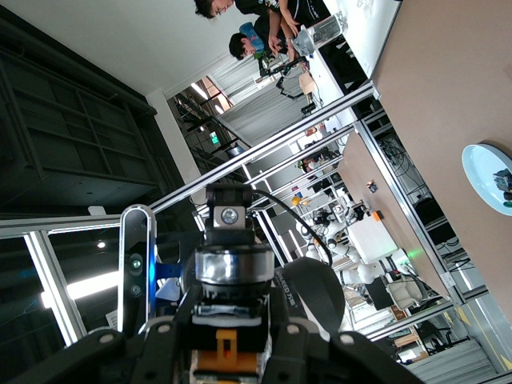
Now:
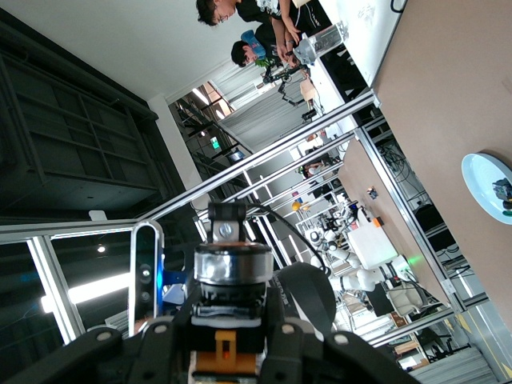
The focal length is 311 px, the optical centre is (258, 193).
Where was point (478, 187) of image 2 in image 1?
[479, 179]
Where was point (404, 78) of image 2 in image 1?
[404, 69]
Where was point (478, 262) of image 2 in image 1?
[478, 254]
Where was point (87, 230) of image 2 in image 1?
[86, 224]
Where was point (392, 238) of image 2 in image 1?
[392, 232]
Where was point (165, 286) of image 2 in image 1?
[159, 280]
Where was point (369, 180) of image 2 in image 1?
[368, 174]
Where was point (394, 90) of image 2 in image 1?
[394, 81]
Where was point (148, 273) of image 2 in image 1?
[139, 264]
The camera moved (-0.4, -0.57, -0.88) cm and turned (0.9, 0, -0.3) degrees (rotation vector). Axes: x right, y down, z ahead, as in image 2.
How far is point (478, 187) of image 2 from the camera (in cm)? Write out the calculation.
Match in image 1: (479, 179)
Lens distortion: small
With the camera's turn undone = (479, 179) rotated by (-0.9, 0, 0.3) degrees = (479, 185)
Shift in y = 185 − 187 = -2 px, too small to triangulate
Depth by eye ≈ 78.7 cm
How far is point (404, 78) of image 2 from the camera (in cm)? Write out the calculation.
Match in image 1: (404, 69)
Lens distortion: small
With the camera's turn undone = (404, 69) rotated by (-0.9, 0, 0.3) degrees = (404, 75)
Shift in y = 75 − 78 = -3 px, too small to triangulate
Depth by eye ≈ 90.7 cm
